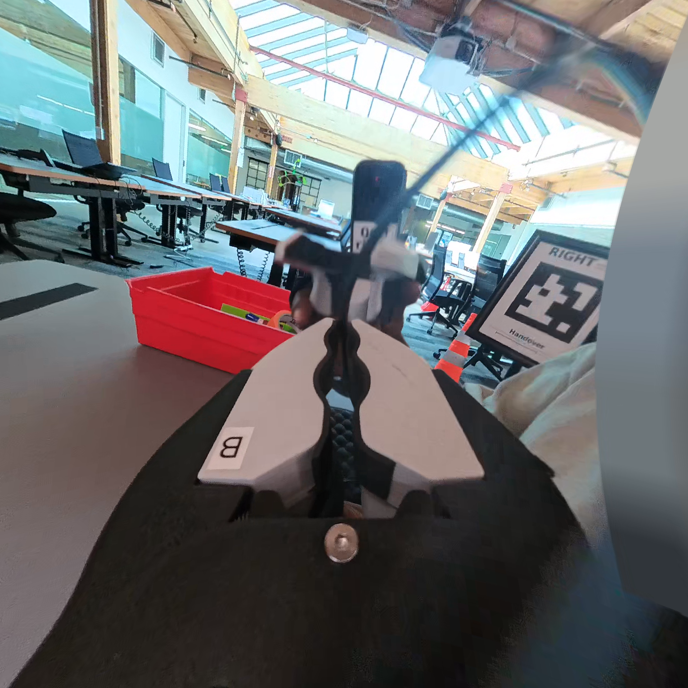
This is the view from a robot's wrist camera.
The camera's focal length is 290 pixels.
Given 40 in, is the orange cone @ column 457, row 349 nearer the camera than that? Write 1 for yes and 0 for no.
=> 0
distance camera the framed marker sign @ column 552, row 297
=> 26.6 in
What's nearer the camera in this picture, the thin black strap @ column 415, row 189 or the grey table @ column 73, row 390?
=> The thin black strap
Would you say the red bin @ column 193, row 315 lies more than 40 in from where the camera is? Write 1 for yes and 0 for no.
=> 0
Please compute the straight-line distance between the framed marker sign @ column 552, row 297 and the grey table @ column 73, row 390.
=> 34.9 in
Which of the spot at column 563, row 366 or the spot at column 432, row 270 is the shorter distance from the camera?
=> The spot at column 563, row 366
Measured from the camera, is the spot at column 670, row 12 farther than the spot at column 35, row 430? Write 1 for yes and 0 for no.
=> 1
